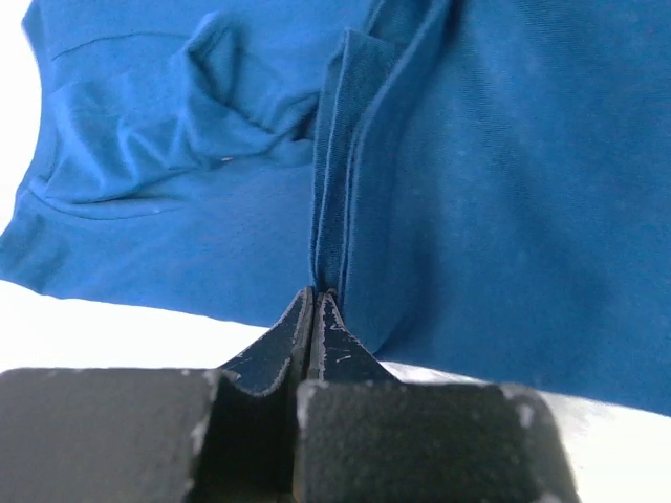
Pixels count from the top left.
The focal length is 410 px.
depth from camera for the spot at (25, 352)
Approximately 30.8 centimetres.
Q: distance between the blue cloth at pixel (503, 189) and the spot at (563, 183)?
Approximately 2.2 centimetres.
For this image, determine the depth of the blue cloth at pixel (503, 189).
Approximately 16.6 centimetres.
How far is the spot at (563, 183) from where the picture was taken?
Approximately 15.7 centimetres.
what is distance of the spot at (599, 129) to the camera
Approximately 15.1 centimetres.
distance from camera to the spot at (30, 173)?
Approximately 28.7 centimetres.
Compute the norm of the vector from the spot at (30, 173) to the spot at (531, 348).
Approximately 33.3 centimetres.
